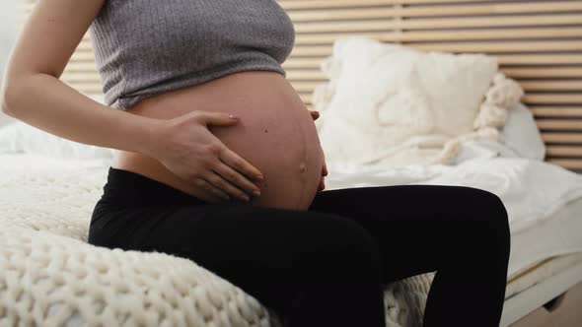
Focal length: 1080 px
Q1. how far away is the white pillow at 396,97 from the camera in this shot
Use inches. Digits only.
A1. 100.7

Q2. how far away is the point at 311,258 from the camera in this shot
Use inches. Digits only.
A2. 39.7

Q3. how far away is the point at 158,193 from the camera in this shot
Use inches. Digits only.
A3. 46.6

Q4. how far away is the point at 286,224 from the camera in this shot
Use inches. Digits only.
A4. 41.0

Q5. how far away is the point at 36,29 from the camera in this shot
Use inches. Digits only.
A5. 46.0

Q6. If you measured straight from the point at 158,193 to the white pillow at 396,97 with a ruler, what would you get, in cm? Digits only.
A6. 144.2

